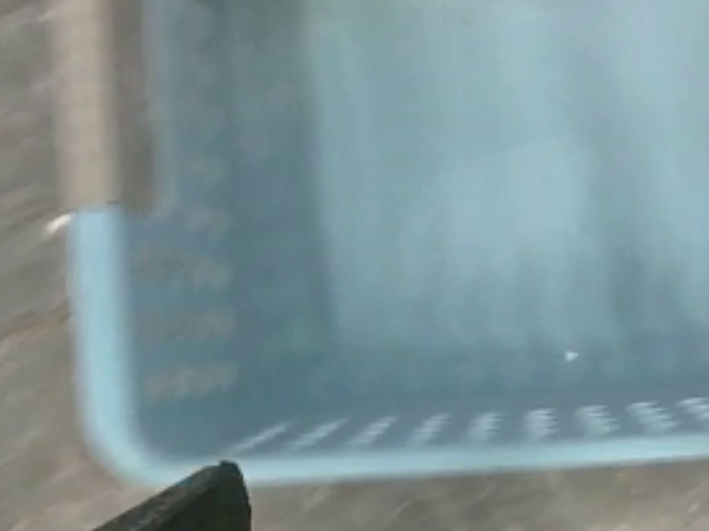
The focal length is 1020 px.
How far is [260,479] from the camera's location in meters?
0.238

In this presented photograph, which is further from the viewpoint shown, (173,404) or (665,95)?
(665,95)

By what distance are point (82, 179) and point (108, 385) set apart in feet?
0.157

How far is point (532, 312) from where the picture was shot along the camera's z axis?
31.2 cm

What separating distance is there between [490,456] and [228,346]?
9.9 cm

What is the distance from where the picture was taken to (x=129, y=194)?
259 mm

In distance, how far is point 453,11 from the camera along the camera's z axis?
324mm

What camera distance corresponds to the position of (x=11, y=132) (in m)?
0.347

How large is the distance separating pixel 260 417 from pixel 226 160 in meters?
0.076

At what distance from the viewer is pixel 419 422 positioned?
0.277 m

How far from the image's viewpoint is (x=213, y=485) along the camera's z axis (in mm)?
139

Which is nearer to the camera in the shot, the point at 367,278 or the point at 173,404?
the point at 173,404

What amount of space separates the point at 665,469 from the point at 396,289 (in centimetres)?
10.1

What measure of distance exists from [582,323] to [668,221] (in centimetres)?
4.1

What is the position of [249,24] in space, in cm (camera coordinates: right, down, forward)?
(-3.0, -7.3, 33.4)

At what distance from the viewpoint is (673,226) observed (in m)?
0.307

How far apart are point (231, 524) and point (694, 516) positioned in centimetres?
20.1

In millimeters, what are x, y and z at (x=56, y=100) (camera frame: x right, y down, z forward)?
(-90, -50, 345)

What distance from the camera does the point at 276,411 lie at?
1.041 ft

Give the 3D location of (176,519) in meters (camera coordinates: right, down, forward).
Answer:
(-0.021, 0.030, 0.125)
